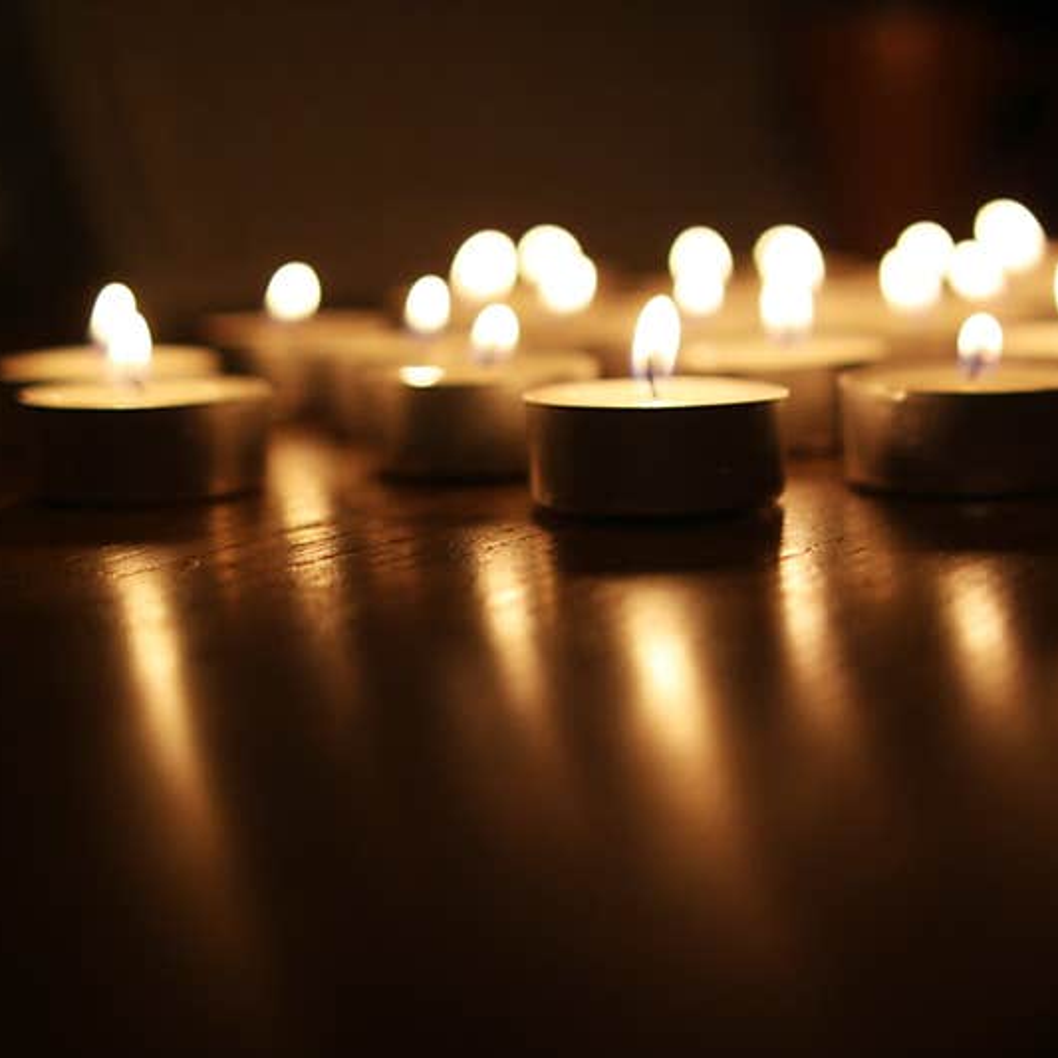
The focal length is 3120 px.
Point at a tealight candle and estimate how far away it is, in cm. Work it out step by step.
Position in the image: (656, 435)
Edges: (530, 441), (777, 431)
Apparent span = √((777 − 530)² + (441 − 431)²) = 247 px
True span ≈ 3.8 cm
Depth = focal length × true span / apparent span = 3120 × 3.8 / 247 = 48.0 cm
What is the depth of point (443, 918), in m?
0.333
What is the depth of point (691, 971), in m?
0.324
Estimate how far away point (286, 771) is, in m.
0.366
